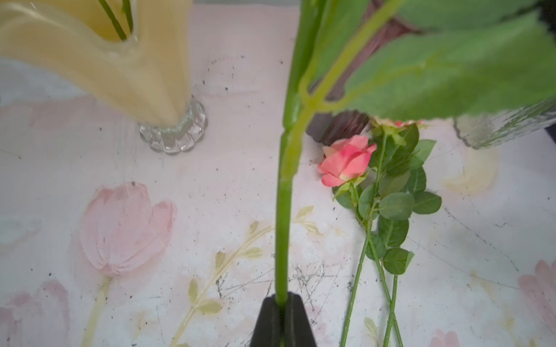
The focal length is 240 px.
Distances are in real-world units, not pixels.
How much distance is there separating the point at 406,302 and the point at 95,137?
0.47 m

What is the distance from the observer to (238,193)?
0.33m

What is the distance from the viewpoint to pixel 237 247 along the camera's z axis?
1.036 ft

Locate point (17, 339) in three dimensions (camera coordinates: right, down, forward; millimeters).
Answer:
(-285, 171, 264)

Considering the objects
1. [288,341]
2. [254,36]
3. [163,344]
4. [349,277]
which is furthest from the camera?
[254,36]

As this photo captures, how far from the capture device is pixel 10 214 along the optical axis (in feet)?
0.95

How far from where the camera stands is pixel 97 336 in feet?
0.90

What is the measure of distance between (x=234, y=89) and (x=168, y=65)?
0.19m

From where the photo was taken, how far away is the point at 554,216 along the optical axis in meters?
0.39

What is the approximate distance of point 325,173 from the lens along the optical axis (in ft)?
1.08

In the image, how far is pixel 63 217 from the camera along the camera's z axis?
0.30 m

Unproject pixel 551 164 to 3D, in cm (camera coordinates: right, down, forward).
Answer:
(48.3, -1.5, 41.7)

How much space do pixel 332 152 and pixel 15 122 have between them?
418mm

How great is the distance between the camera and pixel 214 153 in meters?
0.34

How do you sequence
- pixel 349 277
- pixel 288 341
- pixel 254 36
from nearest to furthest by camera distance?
pixel 288 341
pixel 349 277
pixel 254 36

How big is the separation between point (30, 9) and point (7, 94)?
0.33 m

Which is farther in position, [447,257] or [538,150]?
[538,150]

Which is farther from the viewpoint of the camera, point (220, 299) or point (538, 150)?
point (538, 150)

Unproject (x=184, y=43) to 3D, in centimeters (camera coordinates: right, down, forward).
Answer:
(-7.5, -9.8, 19.3)

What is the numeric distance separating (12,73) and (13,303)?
0.28 meters

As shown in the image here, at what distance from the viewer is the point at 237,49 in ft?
1.27

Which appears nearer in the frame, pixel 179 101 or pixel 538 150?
pixel 179 101

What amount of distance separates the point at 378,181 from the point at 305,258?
0.14 m
